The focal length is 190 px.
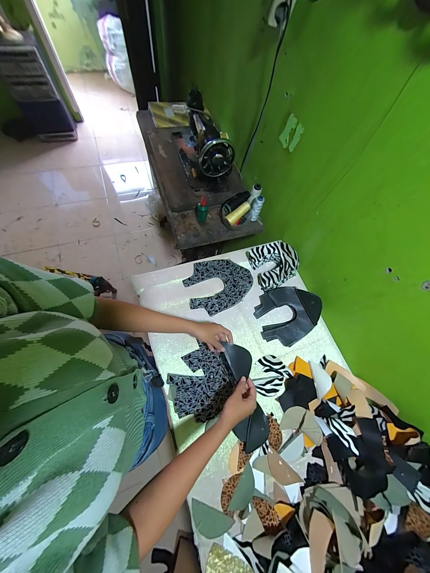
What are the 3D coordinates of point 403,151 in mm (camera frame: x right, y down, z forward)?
(368, -263, 375)

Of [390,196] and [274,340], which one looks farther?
[274,340]

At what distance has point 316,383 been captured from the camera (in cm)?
59.5

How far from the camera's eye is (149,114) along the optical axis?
3.167 feet

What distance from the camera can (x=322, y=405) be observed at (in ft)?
1.884

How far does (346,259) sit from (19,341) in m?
0.699

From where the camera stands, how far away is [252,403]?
472mm

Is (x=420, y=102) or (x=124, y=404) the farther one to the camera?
(x=420, y=102)

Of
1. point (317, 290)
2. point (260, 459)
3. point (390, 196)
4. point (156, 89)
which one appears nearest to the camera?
point (390, 196)

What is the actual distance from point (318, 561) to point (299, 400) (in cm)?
29.7

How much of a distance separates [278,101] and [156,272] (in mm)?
696

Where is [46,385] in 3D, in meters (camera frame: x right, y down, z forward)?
(-0.169, 0.099, 0.194)

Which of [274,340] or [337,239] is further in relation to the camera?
[274,340]

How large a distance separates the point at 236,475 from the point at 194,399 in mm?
216

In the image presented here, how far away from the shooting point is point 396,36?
342mm

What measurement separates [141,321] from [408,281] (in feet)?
1.976

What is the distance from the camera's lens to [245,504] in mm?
479

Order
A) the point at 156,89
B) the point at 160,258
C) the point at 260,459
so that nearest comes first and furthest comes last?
1. the point at 260,459
2. the point at 160,258
3. the point at 156,89

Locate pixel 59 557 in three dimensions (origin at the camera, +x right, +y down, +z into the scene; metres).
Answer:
(-0.133, 0.231, 0.164)

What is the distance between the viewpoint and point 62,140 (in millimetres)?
1769

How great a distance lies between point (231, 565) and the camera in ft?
1.464

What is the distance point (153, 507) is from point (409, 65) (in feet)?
2.829

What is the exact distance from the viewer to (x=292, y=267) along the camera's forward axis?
0.698 meters
